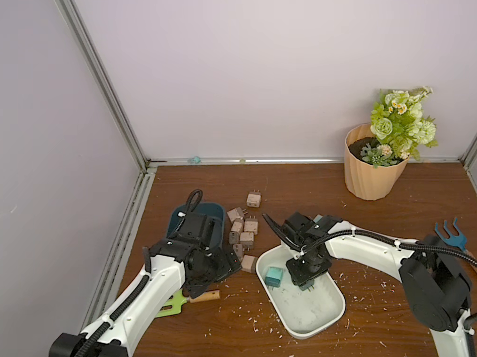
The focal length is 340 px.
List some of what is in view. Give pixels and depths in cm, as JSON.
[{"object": "green artificial flower plant", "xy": [400, 128], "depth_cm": 93.4}, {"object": "peach ribbed flower pot", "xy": [364, 180], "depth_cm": 103.4}, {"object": "brown plug far single", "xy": [253, 198], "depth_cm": 110.8}]
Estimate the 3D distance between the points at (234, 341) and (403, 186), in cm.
70.9
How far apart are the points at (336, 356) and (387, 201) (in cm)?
51.8
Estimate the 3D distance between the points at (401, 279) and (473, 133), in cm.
84.0
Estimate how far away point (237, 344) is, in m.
0.84
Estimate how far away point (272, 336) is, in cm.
85.0
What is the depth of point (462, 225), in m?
1.06
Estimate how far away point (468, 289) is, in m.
0.56
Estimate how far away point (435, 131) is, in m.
0.94
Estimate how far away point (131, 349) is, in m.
0.46
